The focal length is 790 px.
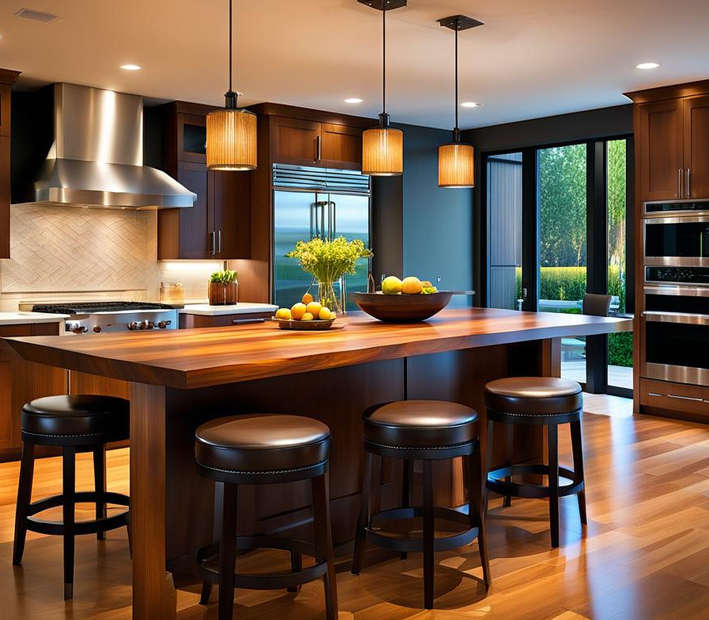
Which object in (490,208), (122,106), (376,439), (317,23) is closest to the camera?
(376,439)

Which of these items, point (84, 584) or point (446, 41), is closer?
point (84, 584)

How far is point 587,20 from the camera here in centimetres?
432

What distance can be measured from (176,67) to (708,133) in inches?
154

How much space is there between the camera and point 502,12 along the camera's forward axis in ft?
13.7

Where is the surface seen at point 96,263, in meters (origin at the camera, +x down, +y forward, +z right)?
(-0.37, 6.28, -2.06)

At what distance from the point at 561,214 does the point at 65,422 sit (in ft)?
18.8

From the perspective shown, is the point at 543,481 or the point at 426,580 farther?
the point at 543,481

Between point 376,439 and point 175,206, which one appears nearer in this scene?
point 376,439

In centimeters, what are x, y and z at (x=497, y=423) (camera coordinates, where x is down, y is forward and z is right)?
(61, 427, 77)

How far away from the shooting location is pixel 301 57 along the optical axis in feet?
16.5

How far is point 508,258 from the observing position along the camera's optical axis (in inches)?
318

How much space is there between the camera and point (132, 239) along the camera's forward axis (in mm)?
6520

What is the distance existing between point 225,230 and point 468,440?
4.26 m

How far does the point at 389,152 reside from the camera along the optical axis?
3.95 meters

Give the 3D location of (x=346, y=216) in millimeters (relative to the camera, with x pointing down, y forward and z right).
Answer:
(-848, 7154, -76)

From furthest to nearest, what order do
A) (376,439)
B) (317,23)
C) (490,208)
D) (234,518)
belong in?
(490,208), (317,23), (376,439), (234,518)

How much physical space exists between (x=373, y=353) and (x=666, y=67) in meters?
3.82

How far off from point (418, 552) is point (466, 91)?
3.92 meters

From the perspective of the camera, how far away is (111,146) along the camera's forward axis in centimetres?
593

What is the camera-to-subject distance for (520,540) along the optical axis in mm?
3574

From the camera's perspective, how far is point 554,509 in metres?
3.48

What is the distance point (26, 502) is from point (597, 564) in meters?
2.33
